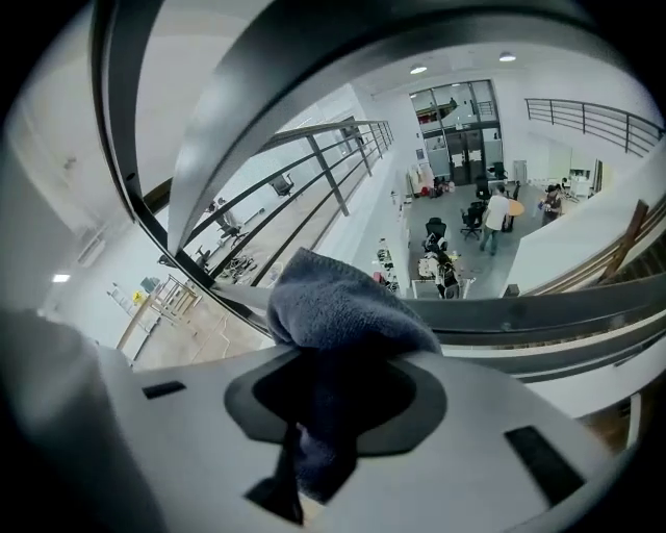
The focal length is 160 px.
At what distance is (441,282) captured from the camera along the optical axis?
8.618 feet

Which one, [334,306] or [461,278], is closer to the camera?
[334,306]

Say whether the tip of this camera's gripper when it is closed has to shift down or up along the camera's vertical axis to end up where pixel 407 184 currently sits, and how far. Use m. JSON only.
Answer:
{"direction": "up", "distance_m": 3.754}

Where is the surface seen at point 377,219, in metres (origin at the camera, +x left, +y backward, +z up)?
(-0.471, -1.644, 0.475)

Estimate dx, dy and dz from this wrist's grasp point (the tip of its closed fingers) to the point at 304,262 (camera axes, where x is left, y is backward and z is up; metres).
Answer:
(0.013, -0.001, 0.053)

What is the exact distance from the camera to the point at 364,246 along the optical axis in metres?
1.283

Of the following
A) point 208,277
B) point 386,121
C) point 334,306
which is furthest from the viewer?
point 386,121

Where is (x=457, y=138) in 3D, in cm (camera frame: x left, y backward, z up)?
(-518.3, -452.7, 520.3)

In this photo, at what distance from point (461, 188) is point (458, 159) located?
1320 mm

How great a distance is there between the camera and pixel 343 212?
5.244ft

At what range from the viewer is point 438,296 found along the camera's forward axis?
3093mm

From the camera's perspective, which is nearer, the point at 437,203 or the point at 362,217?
the point at 362,217

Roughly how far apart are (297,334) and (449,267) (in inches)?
130.18

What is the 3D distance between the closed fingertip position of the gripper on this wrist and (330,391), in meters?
0.042

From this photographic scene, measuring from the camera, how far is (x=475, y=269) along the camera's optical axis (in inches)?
125.91

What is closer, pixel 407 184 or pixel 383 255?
pixel 383 255

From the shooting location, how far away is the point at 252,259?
237.8 cm

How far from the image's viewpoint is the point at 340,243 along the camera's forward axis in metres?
1.299

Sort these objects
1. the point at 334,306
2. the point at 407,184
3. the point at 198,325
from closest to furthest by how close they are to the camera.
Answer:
1. the point at 334,306
2. the point at 198,325
3. the point at 407,184

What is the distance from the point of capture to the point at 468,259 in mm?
3454

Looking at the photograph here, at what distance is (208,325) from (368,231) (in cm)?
228.7

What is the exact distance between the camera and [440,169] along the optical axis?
567.6 centimetres

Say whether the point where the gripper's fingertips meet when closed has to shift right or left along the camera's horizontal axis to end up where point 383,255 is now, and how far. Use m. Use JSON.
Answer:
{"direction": "right", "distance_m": 1.254}

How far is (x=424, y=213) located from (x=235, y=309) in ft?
22.586

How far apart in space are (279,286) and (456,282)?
3360 millimetres

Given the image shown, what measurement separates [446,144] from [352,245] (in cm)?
771.3

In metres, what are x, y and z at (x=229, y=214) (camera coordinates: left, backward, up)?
(2.706, -3.548, 1.239)
